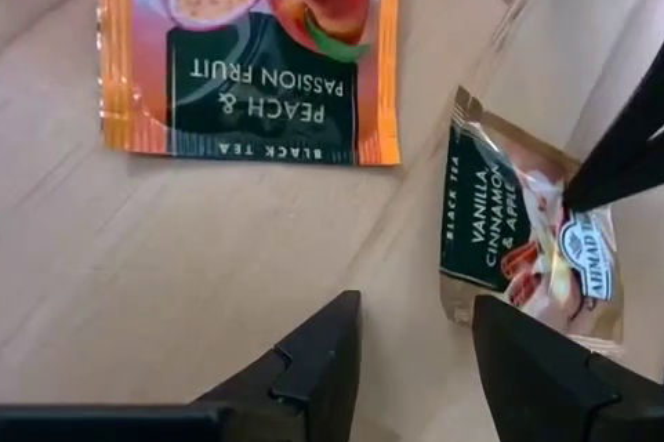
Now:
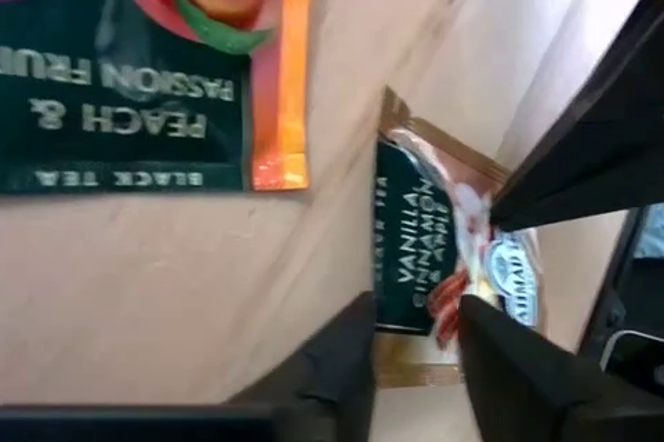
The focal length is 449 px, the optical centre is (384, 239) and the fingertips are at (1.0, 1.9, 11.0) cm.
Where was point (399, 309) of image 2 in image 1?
[471, 263]
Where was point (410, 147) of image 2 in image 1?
[483, 137]
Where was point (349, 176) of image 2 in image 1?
[434, 157]
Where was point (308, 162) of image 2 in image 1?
[400, 145]
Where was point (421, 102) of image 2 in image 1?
[491, 100]
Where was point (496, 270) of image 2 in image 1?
[569, 246]
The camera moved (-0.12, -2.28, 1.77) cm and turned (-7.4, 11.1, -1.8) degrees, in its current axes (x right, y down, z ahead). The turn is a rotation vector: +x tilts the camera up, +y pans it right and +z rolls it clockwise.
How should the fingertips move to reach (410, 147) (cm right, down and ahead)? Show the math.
Same point in image 1: (483, 137)
Lens distortion: small
With the camera's turn undone = (483, 137) rotated by (7.4, -11.1, 1.8) degrees = (400, 79)
Disparity in y = 79 - 147 = -68 px
Pixels from centre = 79 - 239 = -160 px
Depth = (focal length * move down - pixels from centre * move ahead) / disparity = (449 * (-2.28) - (-160) * 1.77) / (-68) = (-1023.72 - (-283.2)) / (-68) = -740.52 / (-68) = 10.9 cm
Right of the camera = (x - centre x) * depth / focal length = (410 - 384) * 10.9 / 449 = 0.6 cm
Down from the camera = (y - centre y) * depth / focal length = (147 - 239) * 10.9 / 449 = -2.2 cm
From the fingertips = (right, down, depth) - fingertips = (0.6, -2.2, 10.9) - (1.0, 1.9, 11.0) = (-0.4, -4.1, -0.1) cm
Would closing now pinch that exact spot? no
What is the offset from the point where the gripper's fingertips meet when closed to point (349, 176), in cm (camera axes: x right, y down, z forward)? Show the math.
Same point in image 1: (434, 157)
Lens distortion: small
With the camera's turn undone = (434, 157) rotated by (7.4, -11.1, 1.8) degrees = (350, 96)
Disparity in y = 96 - 176 = -80 px
Pixels from centre = 96 - 239 = -143 px
Depth = (focal length * move down - pixels from centre * move ahead) / disparity = (449 * (-2.28) - (-143) * 1.77) / (-80) = (-1023.72 - (-253.11)) / (-80) = -770.61 / (-80) = 9.6 cm
Right of the camera = (x - centre x) * depth / focal length = (349 - 384) * 9.6 / 449 = -0.7 cm
Down from the camera = (y - centre y) * depth / focal length = (176 - 239) * 9.6 / 449 = -1.3 cm
From the fingertips = (right, down, depth) - fingertips = (-0.7, -1.3, 9.6) - (1.0, 1.9, 11.0) = (-1.7, -3.2, -1.4) cm
Would closing now pinch that exact spot? no
